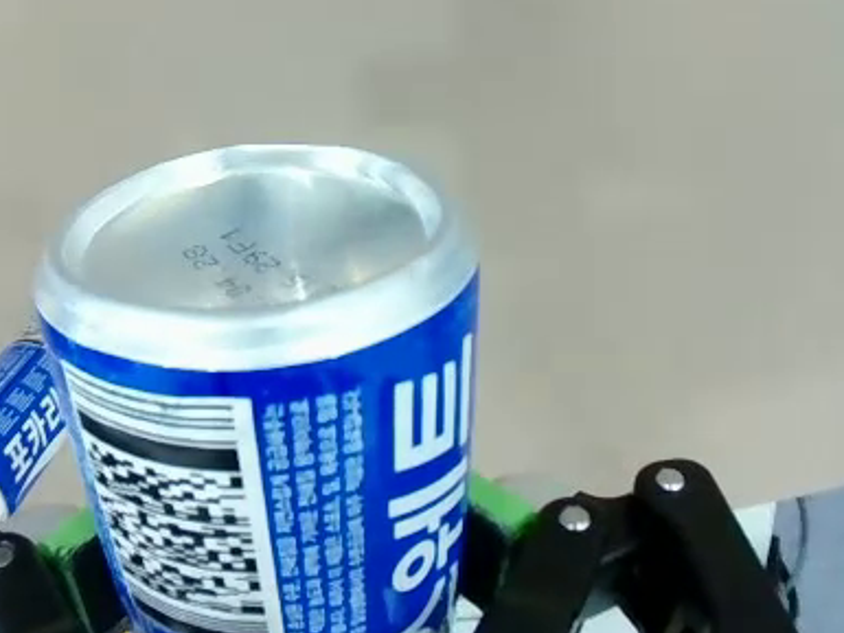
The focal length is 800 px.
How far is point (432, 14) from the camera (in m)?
0.326
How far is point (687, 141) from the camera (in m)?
0.323
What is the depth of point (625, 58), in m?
0.316
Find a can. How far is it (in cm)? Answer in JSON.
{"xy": [321, 406], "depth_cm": 7.8}
